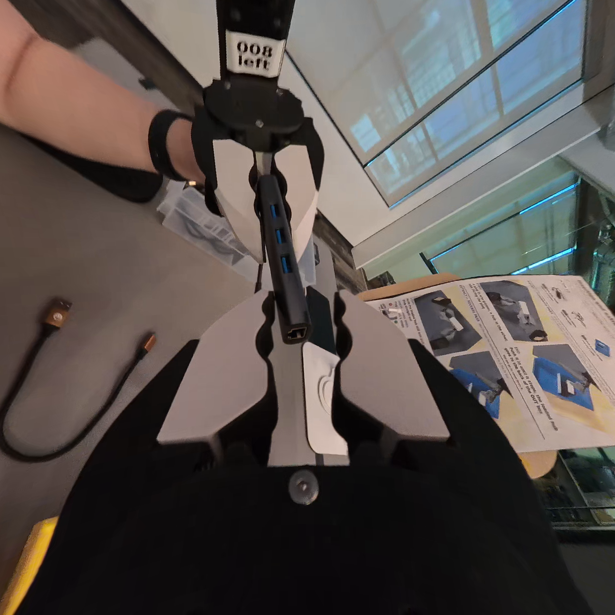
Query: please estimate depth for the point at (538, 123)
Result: It's 2.71 metres away.
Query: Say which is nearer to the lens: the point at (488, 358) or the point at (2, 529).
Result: I'd say the point at (2, 529).
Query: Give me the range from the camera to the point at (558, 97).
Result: Around 2.57 metres.
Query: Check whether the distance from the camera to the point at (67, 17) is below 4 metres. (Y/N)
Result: Y
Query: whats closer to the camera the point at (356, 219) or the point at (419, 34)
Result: The point at (419, 34) is nearer the lens.
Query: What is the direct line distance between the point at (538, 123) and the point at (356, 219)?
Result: Roughly 2.08 metres in a straight line.
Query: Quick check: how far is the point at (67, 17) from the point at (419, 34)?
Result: Roughly 2.49 metres in a straight line.
